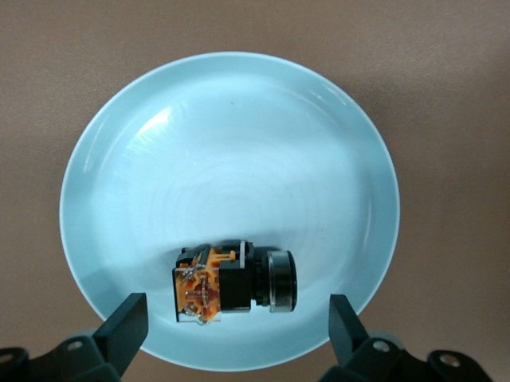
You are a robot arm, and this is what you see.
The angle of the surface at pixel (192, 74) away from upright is 54°.
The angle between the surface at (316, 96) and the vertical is 61°.
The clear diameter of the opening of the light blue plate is 7 inches.
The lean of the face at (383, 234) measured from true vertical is 58°.
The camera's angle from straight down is 15°.
